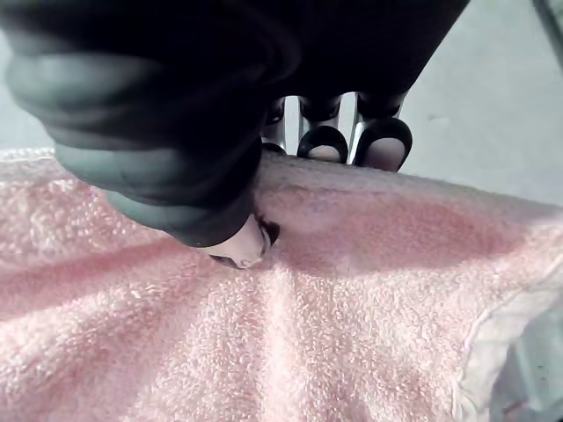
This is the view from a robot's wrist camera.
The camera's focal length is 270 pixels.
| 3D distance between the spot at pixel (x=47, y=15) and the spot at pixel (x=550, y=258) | 21.5cm |
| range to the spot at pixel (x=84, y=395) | 13.8cm |
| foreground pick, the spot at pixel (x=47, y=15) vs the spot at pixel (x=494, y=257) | The spot at pixel (x=47, y=15) |
